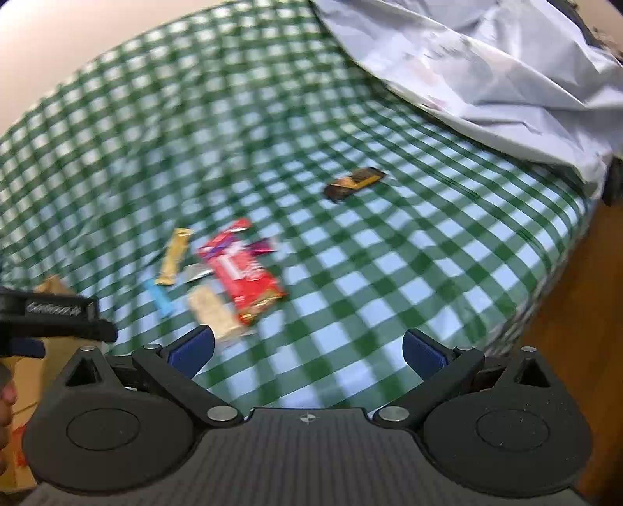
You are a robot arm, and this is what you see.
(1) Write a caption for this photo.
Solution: A gripper reaches over a checked cloth scattered with colorful packets.
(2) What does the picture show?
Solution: A black gripper with blue-padded fingertips is in front of a green and white checked cloth holding a cluster of small packets and one dark packet set apart, with a crumpled white sheet behind.
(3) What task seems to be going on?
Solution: Probably picking up or sorting small packets
(4) Is the distance from the camera to the dark wrapper @ (354, 183) smaller than the distance from the camera to the red packet @ (243, 274)?
Solution: Nope.
(5) What distance separates the pale bar @ (214, 315) from the camera? Reply in plain English.
Solution: Looks like 34.6 centimetres.
(6) checking depth order, point (438, 130) or the green checked cloth @ (370, 249) nearer the camera? Reply in plain English.
Solution: The green checked cloth @ (370, 249), it seems.
(7) Is point (543, 372) more in the foreground than the crumpled white sheet @ (487, 70)?
Solution: Yep.
